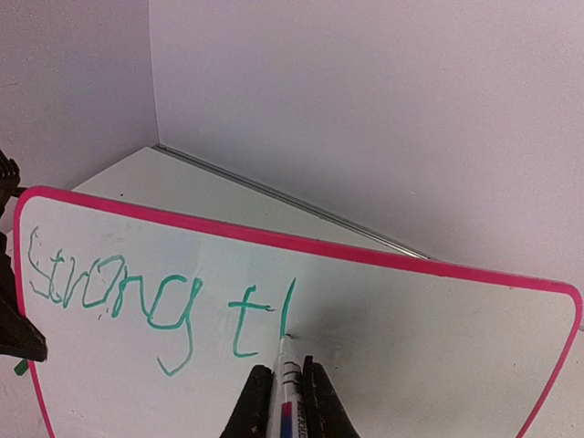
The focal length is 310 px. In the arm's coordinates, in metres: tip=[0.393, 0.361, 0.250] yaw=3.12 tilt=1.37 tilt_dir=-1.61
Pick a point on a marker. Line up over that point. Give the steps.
Marker: at (286, 423)
Spot straight below the gripper: (292, 377)
Offset right in the image ≈ -0.004 m
Offset up in the image ≈ -0.022 m
Image right, in the arm's axes = (cos(yaw), sin(yaw)) = (cos(3.12), sin(3.12)) = (-1.000, 0.022)
Image up, in the arm's axes = (-sin(yaw), cos(yaw)) = (-0.022, -1.000)
Move = offset right · image right + offset up · image up = -0.004 · (-1.000, 0.022) + (-0.022) · (-0.022, -1.000) = (0.004, 0.022) m
Goal = tip + move = (0.393, 0.361) + (0.004, 0.022) = (0.397, 0.383) m
Length of the move = √(0.004² + 0.022²) = 0.022 m
Lined up to begin with (within 0.02 m)? 0.022 ≥ 0.02, so no
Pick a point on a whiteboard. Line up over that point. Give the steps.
Whiteboard: at (432, 349)
Spot straight below the gripper: (292, 377)
Offset right in the image ≈ 0.072 m
Offset up in the image ≈ 0.024 m
Image right, in the arm's axes = (cos(yaw), sin(yaw)) = (cos(3.12), sin(3.12)) = (-1.000, 0.022)
Image up, in the arm's axes = (-sin(yaw), cos(yaw)) = (-0.022, -1.000)
Move = offset right · image right + offset up · image up = 0.072 · (-1.000, 0.022) + 0.024 · (-0.022, -1.000) = (-0.073, -0.022) m
Goal = tip + move = (0.393, 0.361) + (-0.073, -0.022) = (0.320, 0.339) m
Length of the move = √((-0.073)² + (-0.022)²) = 0.076 m
Lined up to begin with (within 0.02 m)? 0.076 ≥ 0.02, so no
